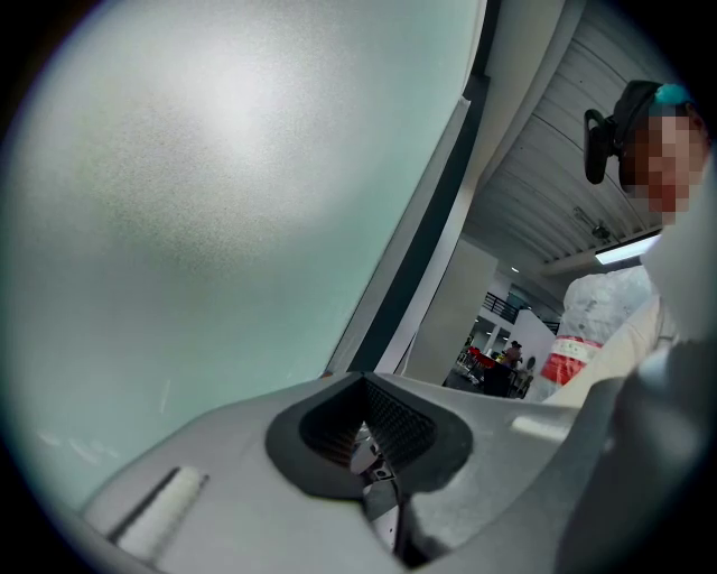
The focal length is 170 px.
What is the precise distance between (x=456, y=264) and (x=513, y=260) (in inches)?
78.53

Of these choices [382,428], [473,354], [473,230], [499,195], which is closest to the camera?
[382,428]

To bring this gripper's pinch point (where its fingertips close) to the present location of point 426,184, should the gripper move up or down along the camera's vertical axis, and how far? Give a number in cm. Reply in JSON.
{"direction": "up", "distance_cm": 37.0}

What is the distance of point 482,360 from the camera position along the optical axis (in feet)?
12.410

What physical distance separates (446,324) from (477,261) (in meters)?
0.602

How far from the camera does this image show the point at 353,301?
43.5 centimetres

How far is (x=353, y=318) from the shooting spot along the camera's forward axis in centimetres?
44.9

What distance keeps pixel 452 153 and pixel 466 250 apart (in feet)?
3.416

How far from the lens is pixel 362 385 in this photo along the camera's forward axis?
9.5 centimetres

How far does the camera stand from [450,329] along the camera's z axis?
4.162 ft

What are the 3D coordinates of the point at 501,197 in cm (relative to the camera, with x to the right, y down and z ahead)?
(171.2, -110.9, 154.6)

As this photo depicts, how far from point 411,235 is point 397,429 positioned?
0.454m

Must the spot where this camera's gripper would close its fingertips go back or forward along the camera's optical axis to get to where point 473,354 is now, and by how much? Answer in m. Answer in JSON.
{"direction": "forward", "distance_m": 4.075}

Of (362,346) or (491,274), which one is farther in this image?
(491,274)

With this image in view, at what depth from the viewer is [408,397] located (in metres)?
0.070

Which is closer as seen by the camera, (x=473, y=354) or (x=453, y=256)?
(x=453, y=256)

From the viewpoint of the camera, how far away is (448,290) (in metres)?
1.306

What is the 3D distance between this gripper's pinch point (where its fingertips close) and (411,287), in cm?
37.1

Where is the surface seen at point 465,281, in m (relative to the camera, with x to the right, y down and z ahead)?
(0.876, -0.057, 1.275)

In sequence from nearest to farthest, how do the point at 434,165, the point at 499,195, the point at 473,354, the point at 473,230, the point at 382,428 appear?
the point at 382,428
the point at 434,165
the point at 499,195
the point at 473,230
the point at 473,354

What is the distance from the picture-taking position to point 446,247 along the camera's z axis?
4.369 feet

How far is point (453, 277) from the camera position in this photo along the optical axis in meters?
1.305

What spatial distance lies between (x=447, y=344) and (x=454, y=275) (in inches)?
22.88

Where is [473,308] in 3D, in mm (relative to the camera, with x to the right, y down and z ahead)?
(934, 167, 1241)

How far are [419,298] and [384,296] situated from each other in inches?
39.02

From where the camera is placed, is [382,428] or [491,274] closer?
[382,428]

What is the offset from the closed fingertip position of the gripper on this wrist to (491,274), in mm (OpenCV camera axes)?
(1104, -178, 1112)
